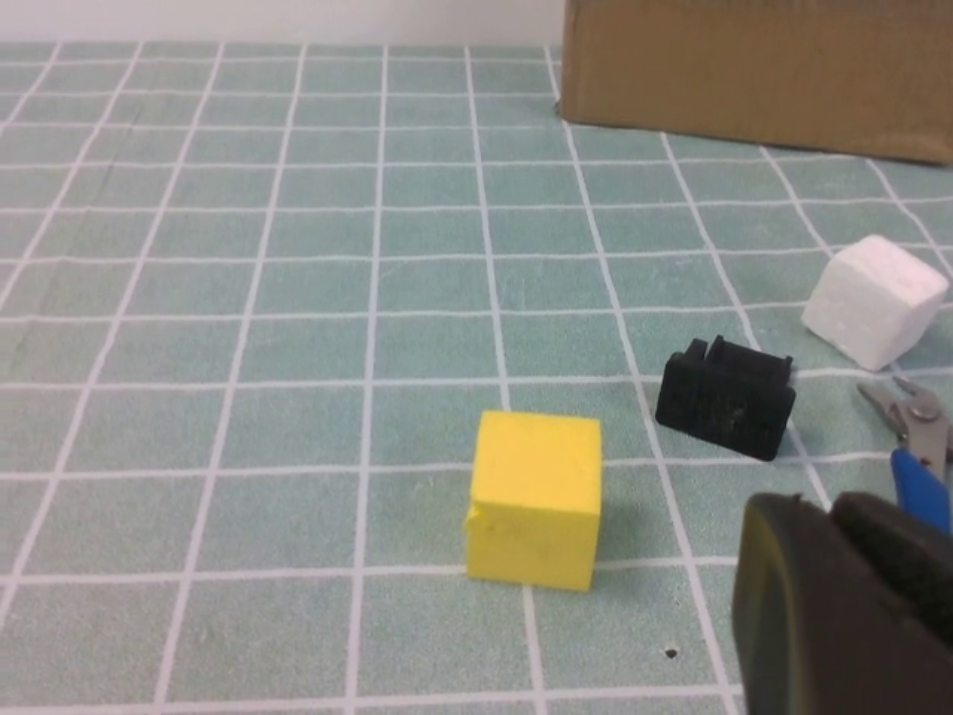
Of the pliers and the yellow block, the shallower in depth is the yellow block.
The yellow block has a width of 3.5 centimeters.
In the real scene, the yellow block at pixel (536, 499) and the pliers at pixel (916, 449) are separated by 13.7 centimeters, point to point.
